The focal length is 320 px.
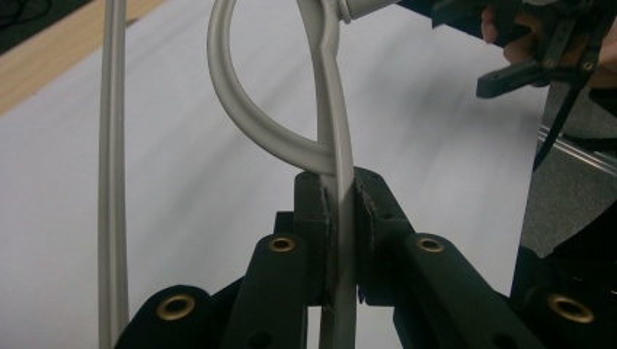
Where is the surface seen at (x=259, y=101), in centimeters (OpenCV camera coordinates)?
(-5.5, -8.3, 35.6)

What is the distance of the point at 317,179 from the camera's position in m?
0.107

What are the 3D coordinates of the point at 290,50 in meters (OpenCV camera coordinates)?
(-0.023, -0.159, 0.401)

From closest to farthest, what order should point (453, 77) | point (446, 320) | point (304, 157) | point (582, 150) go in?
1. point (446, 320)
2. point (304, 157)
3. point (453, 77)
4. point (582, 150)

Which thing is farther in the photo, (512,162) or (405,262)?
(512,162)

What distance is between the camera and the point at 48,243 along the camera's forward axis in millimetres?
257

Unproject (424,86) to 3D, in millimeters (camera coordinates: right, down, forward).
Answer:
(147, -113, 401)

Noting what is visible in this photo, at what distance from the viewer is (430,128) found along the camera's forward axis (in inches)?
14.53

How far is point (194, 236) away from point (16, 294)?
0.132 metres

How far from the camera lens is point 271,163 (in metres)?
0.320

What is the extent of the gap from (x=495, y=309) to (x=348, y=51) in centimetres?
40.6

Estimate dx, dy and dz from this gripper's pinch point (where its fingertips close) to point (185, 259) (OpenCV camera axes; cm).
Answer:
(-11.3, 6.4, 15.2)

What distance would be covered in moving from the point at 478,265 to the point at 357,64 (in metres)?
0.269

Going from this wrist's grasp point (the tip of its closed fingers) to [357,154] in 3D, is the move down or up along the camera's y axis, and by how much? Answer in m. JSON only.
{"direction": "up", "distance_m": 0.029}

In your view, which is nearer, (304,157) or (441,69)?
(304,157)

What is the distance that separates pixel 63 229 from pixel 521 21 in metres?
0.433

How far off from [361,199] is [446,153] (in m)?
0.304

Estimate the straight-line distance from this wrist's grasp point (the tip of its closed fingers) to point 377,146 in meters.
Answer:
0.246

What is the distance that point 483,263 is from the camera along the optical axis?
0.984 ft

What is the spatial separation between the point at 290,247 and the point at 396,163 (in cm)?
28.8

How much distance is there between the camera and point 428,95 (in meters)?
0.395

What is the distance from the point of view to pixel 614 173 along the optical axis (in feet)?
4.507

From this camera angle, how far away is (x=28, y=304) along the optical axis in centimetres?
23.5

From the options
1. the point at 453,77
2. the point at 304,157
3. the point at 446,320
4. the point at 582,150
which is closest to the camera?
the point at 446,320

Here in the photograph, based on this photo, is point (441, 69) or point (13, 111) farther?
point (441, 69)

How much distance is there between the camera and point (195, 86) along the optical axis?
35.5 centimetres

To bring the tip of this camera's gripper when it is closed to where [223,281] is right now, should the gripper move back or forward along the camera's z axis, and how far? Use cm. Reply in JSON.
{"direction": "forward", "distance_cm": 14.7}
